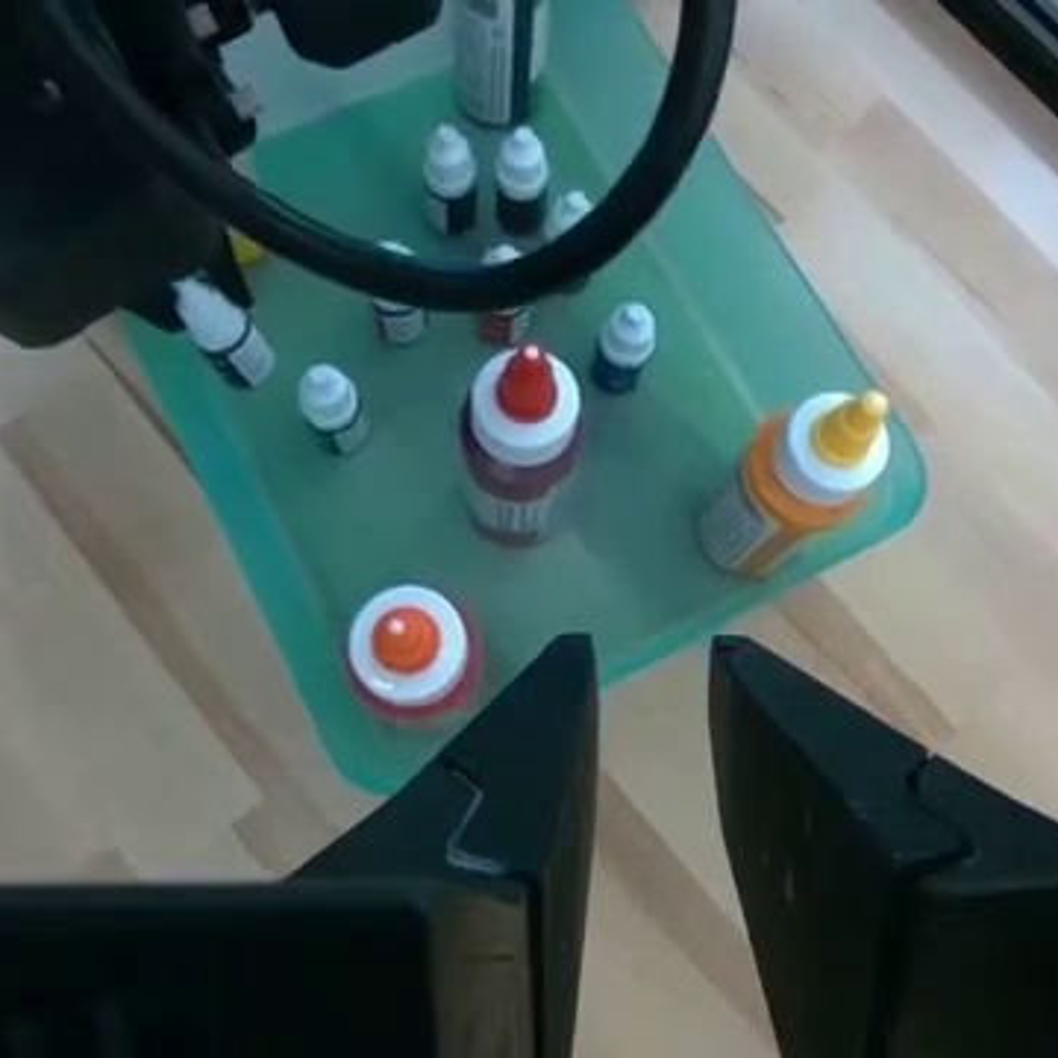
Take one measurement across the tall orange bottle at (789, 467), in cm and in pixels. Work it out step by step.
True span ≈ 3.3 cm
Opposite edges: (762, 426), (829, 526)
Span in pixels = √((829 − 762)² + (526 − 426)²) = 120 px
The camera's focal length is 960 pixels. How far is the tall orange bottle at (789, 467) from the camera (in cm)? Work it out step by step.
Distance from the camera = focal length × true span ÷ span in pixels = 960 × 3.3 ÷ 120 = 26.4 cm
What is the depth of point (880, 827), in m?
0.067
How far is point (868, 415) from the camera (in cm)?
23.2
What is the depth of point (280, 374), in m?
0.336
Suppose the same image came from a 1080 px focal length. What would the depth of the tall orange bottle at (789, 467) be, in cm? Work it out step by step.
Distance from the camera = focal length × true span ÷ span in pixels = 1080 × 3.3 ÷ 120 = 29.7 cm
